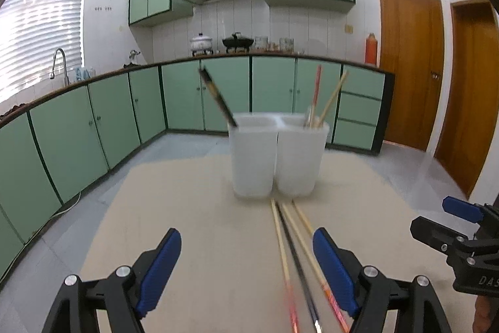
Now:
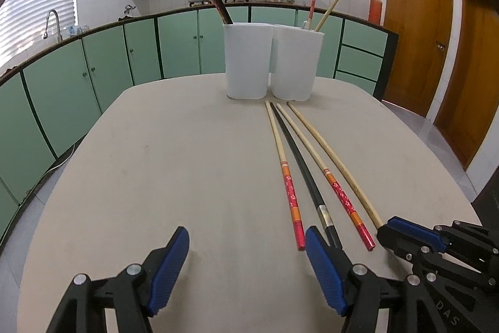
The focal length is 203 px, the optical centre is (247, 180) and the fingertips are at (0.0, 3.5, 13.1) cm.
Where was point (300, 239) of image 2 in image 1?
out of view
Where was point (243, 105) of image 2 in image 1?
[249, 207]
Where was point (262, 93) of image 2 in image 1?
[268, 189]
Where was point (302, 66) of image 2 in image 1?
[306, 164]
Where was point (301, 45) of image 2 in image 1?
[305, 145]
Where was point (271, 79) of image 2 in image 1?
[276, 169]
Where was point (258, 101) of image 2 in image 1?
[264, 199]
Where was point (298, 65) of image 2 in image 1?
[302, 163]
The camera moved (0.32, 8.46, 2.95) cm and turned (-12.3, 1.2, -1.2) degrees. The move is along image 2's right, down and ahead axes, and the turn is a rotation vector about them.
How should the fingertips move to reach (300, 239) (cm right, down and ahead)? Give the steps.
In image 1: out of view, so can't triangulate
Depth by eye ~ 13.6 cm
Right of the camera ~ 3.8 cm
Down from the camera ~ 4.2 cm
From the fingertips = (right, down, depth) - fingertips = (3.8, 4.2, 13.6) - (0.0, 3.5, 13.1) = (3.8, 0.7, 0.5) cm
Would the fingertips close on that exact spot? maybe
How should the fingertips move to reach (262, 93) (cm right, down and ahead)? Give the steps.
In image 1: (268, 189)
Lens distortion: too large to triangulate
Depth by eye ~ 30.2 cm
Right of the camera ~ 2.4 cm
Down from the camera ~ -13.7 cm
From the fingertips = (right, down, depth) - fingertips = (2.4, -13.7, 30.2) - (0.0, 3.5, 13.1) = (2.4, -17.2, 17.1) cm
Would the fingertips close on that exact spot? no
